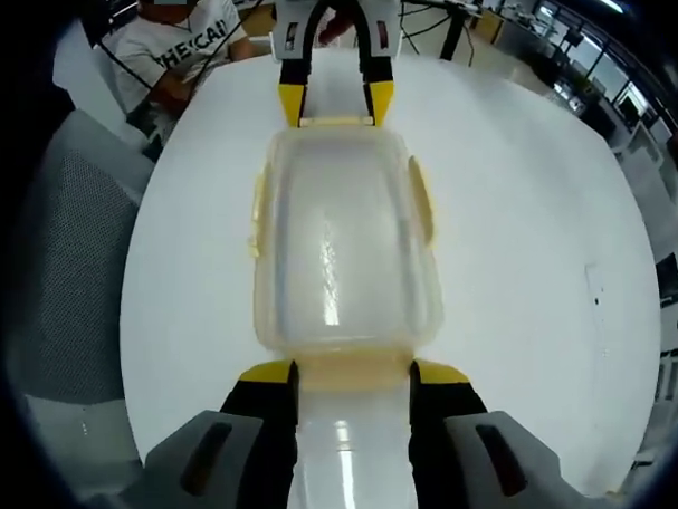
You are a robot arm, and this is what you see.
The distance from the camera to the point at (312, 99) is 261 mm.
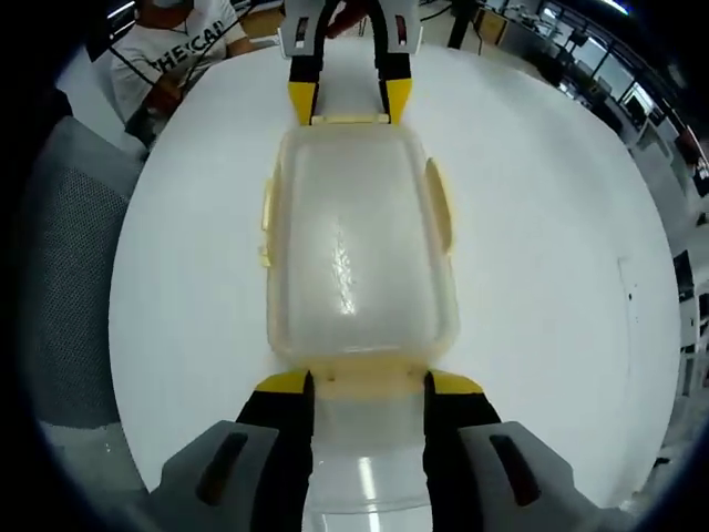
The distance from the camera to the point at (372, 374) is 121 mm.
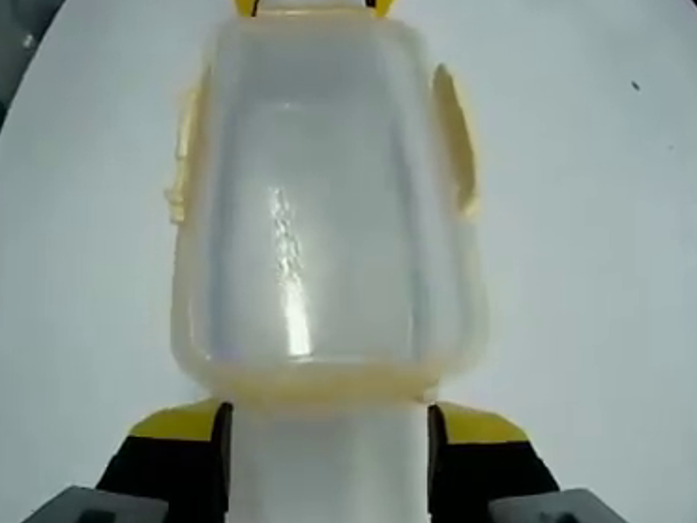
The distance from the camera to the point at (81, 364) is 174 mm.
